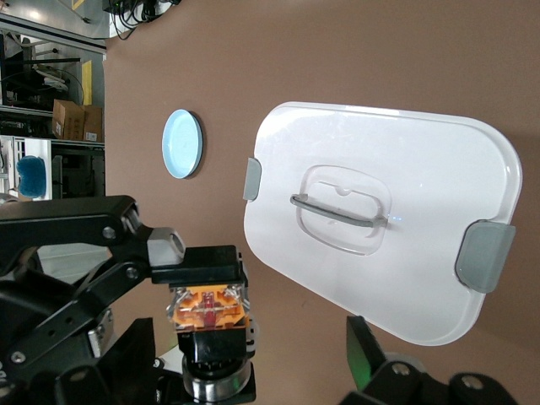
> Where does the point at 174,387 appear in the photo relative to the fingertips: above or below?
below
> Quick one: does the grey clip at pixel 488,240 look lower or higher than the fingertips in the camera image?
higher
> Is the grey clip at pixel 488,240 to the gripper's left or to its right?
right
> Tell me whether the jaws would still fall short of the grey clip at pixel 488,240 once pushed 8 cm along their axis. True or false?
true
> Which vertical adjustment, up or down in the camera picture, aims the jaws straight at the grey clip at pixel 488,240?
up
